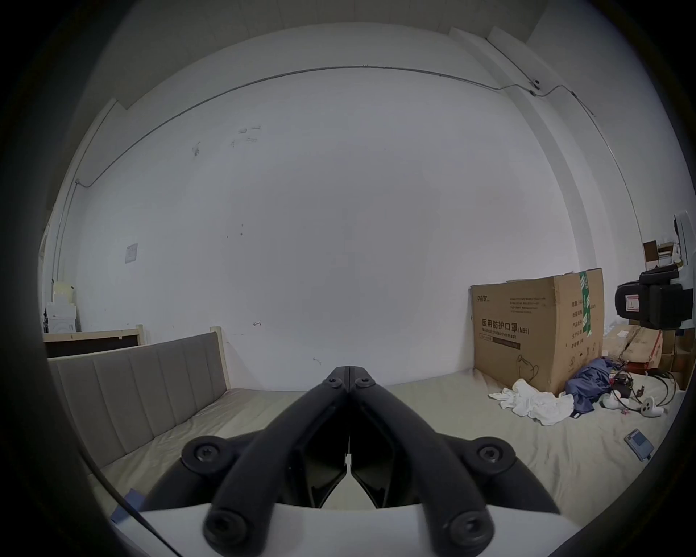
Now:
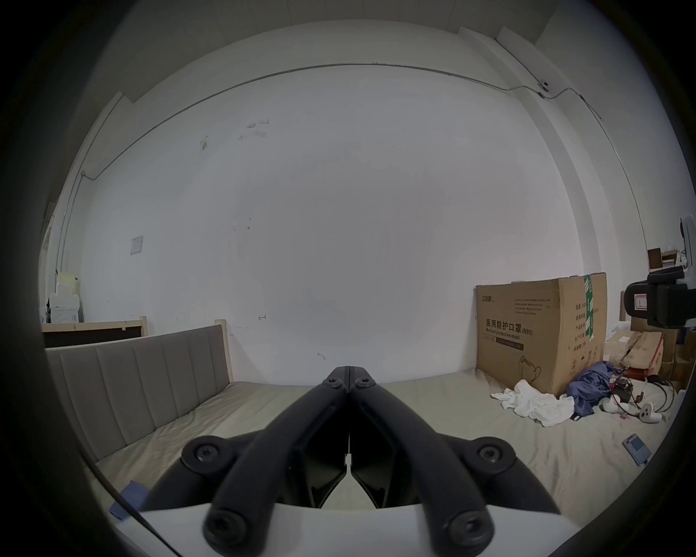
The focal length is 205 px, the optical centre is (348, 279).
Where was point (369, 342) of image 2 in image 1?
[365, 346]
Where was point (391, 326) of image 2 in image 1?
[386, 329]
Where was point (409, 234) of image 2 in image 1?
[401, 236]
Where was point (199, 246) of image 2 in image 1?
[193, 253]
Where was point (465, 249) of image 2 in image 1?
[459, 250]
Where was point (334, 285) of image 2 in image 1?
[328, 289]
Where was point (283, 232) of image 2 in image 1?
[275, 238]
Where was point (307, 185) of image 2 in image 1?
[298, 190]
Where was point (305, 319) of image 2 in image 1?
[299, 324]
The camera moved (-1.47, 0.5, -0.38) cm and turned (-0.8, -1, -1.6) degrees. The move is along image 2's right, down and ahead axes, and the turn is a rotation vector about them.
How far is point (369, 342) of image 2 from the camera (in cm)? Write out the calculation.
In image 1: (365, 346)
Lens distortion: small
Corrected for the turn = (365, 346) rotated by (0.8, 1, 1.6) degrees = (367, 343)
Disparity in x = 367 - 369 = -2 px, too small to triangulate
Estimated depth ≈ 107.4 cm
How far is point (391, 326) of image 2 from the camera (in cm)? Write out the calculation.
In image 1: (386, 329)
Lens distortion: small
Corrected for the turn = (386, 329) rotated by (0.8, 1, 1.6) degrees = (388, 327)
Disparity in x = 388 - 391 = -3 px, too small to triangulate
Estimated depth ≈ 107.8 cm
